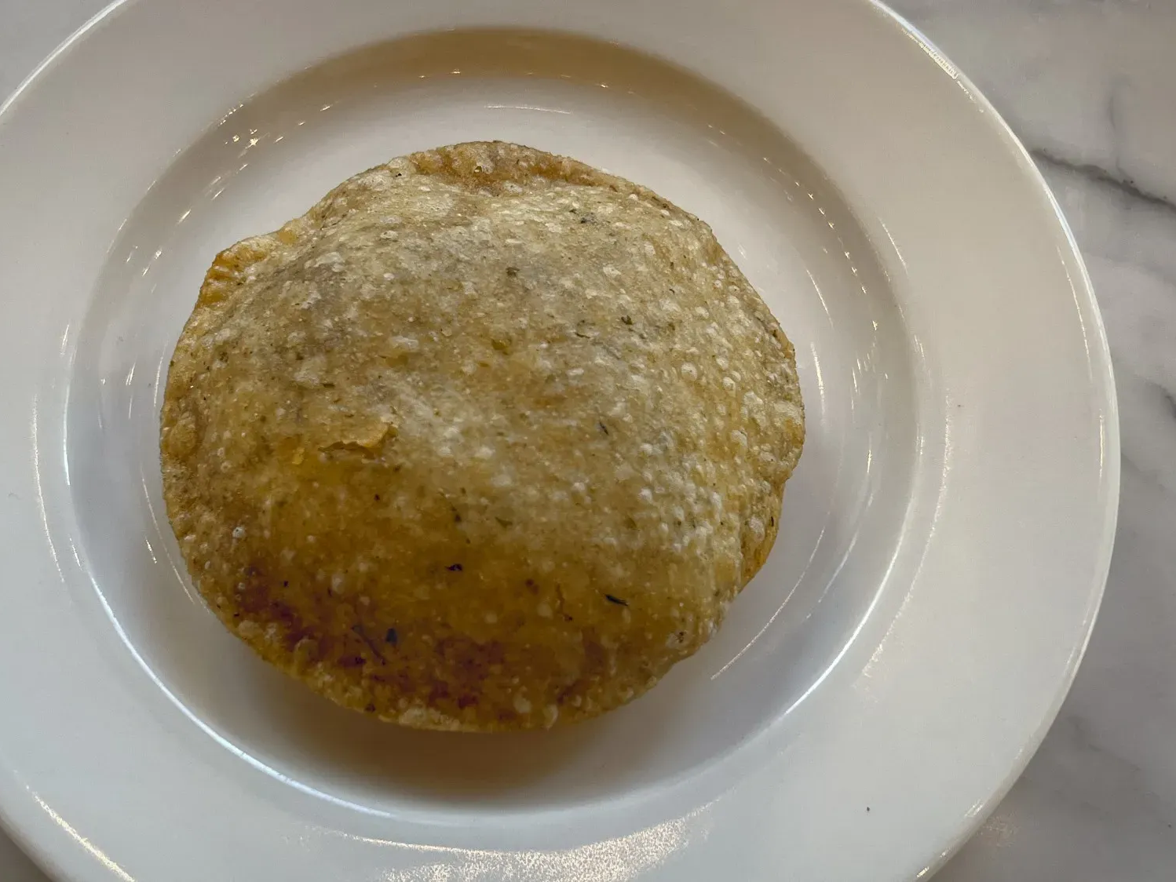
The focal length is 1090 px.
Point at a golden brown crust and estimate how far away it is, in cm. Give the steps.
Position in the image: (477, 439)
Edges: (166, 477), (798, 402)
Size in the image = sqrt((798 - 166)^2 + (477 - 402)^2) = 636 px
Physical size ≈ 11.5 cm
Depth = focal length * physical size / size in the image = 1090 * 11.5 / 636 = 19.7 cm
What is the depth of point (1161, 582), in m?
0.246
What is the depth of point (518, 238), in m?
0.209
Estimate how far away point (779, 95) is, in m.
0.251
